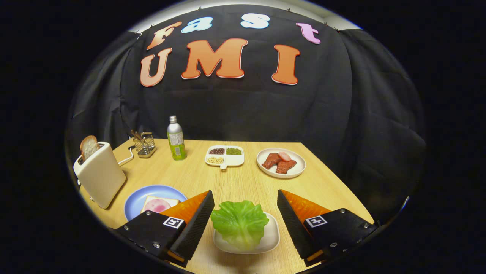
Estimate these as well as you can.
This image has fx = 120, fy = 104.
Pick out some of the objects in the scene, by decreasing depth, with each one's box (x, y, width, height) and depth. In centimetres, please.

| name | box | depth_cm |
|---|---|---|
| ham slice | [279, 152, 13, 10] | 47.6 |
| brown cooked meat | [262, 153, 20, 16] | 47.4 |
| white divided tray | [205, 145, 40, 24] | 47.2 |
| white round plate | [257, 148, 49, 30] | 45.4 |
| brown cooked meat | [276, 160, 21, 14] | 43.9 |
| metal wire basket | [132, 132, 24, 26] | 43.6 |
| green silver bottle | [167, 116, 19, 45] | 40.6 |

